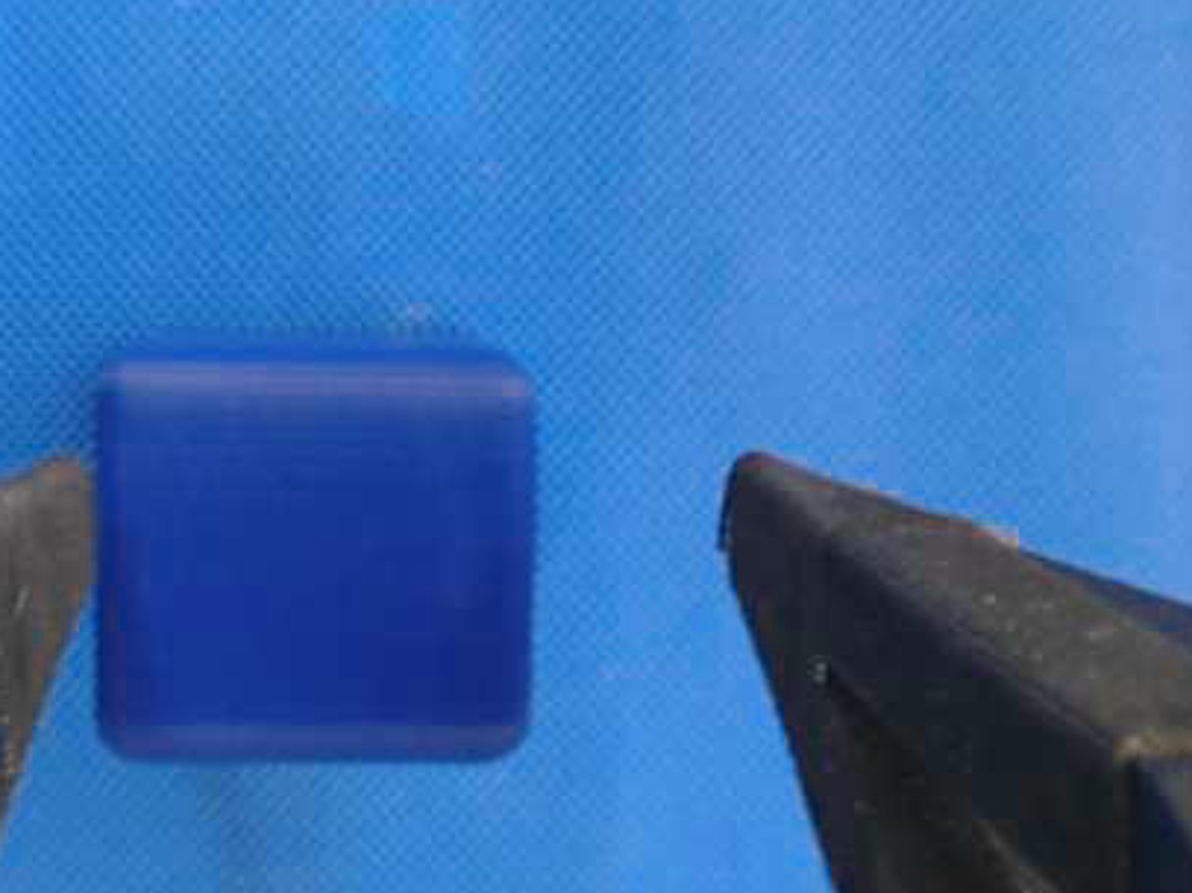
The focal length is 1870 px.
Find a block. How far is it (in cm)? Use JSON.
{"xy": [315, 553], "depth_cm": 16.5}
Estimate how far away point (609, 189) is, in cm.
20.3
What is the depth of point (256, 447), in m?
0.164
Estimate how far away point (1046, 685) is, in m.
0.103
